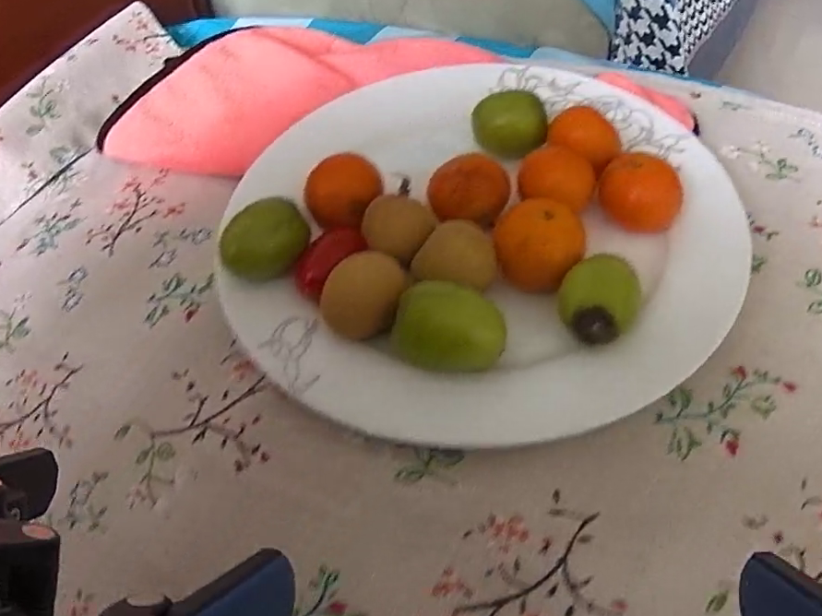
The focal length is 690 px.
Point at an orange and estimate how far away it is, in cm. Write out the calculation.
Pixel: (537, 240)
Edges: (507, 279), (568, 206)
Span in the image = √((568 - 507)² + (279 - 206)²) = 95 px
Physical span ≈ 3.3 cm
Depth = focal length · physical span / span in the image = 690 · 3.3 / 95 = 24.0 cm
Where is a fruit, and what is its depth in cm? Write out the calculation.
Pixel: (450, 327)
Edges: (395, 319), (506, 337)
Span in the image = √((506 - 395)² + (337 - 319)²) = 112 px
Physical span ≈ 3.5 cm
Depth = focal length · physical span / span in the image = 690 · 3.5 / 112 = 21.6 cm
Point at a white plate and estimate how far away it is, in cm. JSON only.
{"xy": [548, 389], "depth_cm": 21.5}
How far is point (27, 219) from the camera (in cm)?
29.9
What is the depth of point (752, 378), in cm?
23.3
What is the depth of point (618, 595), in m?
0.188
